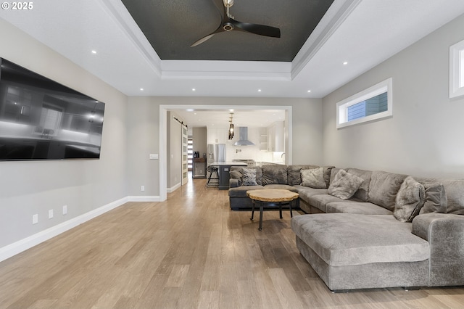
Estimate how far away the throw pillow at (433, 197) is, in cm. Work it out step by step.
Edges: (433, 183), (433, 213)
Real span ≈ 29.9 cm
Apparent span = 213 - 183 = 30 px
Focal length ≈ 200 px
Distance = focal length · real span / apparent span = 200 · 29.9 / 30 = 199.3 cm
